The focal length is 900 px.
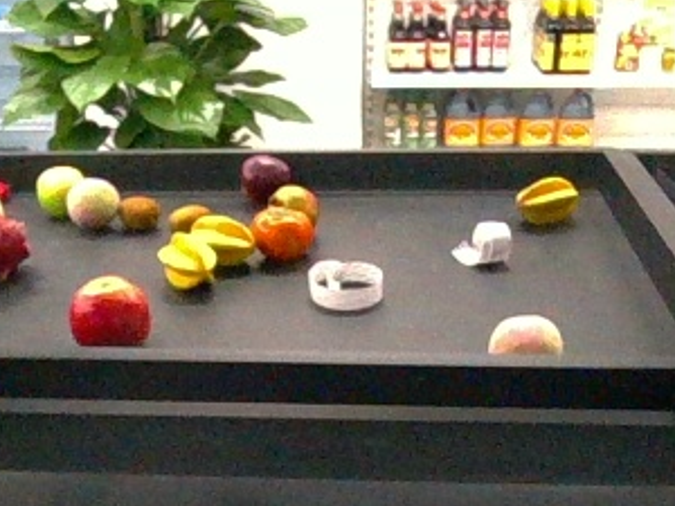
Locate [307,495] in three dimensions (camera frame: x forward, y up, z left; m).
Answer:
(0.799, -0.222, 0.028)

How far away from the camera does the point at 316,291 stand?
117.5cm

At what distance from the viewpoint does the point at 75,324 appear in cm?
106.3

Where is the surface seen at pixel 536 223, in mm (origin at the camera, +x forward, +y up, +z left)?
(1395, 42, -304)

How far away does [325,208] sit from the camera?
1.487 m

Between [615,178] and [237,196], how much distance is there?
0.616 m

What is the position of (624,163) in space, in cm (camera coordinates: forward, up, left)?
(145.9, 13.9, -45.5)

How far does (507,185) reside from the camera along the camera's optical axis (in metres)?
1.543

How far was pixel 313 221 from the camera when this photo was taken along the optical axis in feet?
4.370

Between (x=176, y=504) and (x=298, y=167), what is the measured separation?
86.5 centimetres

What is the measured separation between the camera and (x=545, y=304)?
1.152 m

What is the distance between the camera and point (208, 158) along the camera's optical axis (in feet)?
5.218

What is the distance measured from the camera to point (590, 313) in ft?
3.682

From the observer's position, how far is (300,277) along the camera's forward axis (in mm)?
1246

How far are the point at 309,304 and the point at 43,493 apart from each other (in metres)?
0.455
